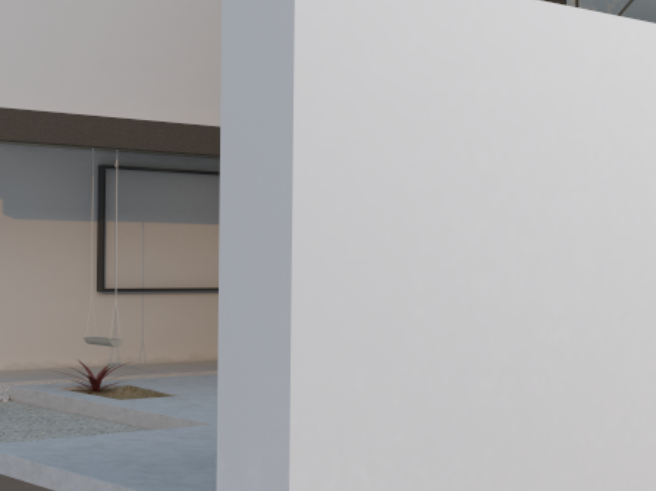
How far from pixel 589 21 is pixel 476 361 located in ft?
5.69

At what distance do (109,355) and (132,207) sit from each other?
1.54 m

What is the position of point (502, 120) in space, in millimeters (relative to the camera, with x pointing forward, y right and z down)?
(5755, 771, -550)

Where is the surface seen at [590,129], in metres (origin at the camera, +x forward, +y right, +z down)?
(6.14, 1.24, -0.55)

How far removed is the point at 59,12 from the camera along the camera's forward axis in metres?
12.8

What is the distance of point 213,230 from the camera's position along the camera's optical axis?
1397 cm

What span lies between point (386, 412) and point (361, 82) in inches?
53.0

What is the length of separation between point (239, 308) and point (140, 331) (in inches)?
328

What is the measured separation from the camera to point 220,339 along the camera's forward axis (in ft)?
17.5

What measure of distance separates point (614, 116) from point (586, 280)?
811mm

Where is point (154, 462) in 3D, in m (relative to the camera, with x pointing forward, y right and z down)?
(6.64, -0.89, 1.12)

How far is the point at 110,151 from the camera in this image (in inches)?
519

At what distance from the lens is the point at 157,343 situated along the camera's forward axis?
13532 mm

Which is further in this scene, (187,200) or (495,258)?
(187,200)

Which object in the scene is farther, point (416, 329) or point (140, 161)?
point (140, 161)

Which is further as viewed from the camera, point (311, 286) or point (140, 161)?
point (140, 161)

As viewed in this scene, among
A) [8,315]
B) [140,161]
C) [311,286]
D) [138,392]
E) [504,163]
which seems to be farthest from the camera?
[140,161]

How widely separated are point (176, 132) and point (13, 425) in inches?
137

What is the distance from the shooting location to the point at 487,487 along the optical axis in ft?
18.7

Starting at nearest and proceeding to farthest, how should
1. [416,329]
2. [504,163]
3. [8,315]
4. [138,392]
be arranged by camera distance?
[416,329], [504,163], [138,392], [8,315]

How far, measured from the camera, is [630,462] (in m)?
6.35

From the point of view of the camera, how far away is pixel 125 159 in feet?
43.6

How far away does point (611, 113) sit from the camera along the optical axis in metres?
6.24
